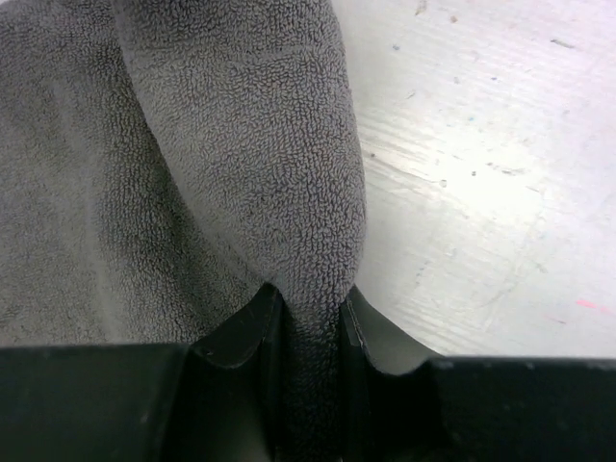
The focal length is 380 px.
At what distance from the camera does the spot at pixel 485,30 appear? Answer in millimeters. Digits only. 165
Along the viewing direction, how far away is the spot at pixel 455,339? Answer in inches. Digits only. 6.9
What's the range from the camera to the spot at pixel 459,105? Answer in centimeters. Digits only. 16.8
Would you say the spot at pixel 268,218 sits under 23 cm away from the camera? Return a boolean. True
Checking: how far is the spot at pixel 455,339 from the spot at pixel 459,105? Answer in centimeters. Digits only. 10.7
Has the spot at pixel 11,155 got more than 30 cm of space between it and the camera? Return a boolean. False
